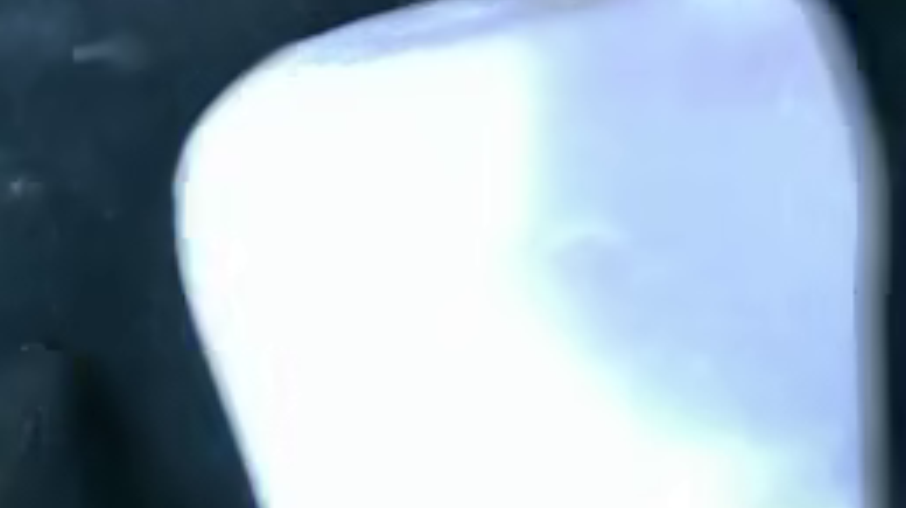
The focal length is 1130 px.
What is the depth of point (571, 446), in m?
0.108
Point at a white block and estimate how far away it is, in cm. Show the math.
Pixel: (536, 366)
Opposite edges: (245, 460), (882, 284)
Size in the image = √((882 - 245)² + (460 - 284)²) = 661 px
Actual size ≈ 6.3 cm
Distance = focal length × actual size / size in the image = 1130 × 6.3 / 661 = 10.8 cm
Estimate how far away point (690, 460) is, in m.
0.111
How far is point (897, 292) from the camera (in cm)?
12.5
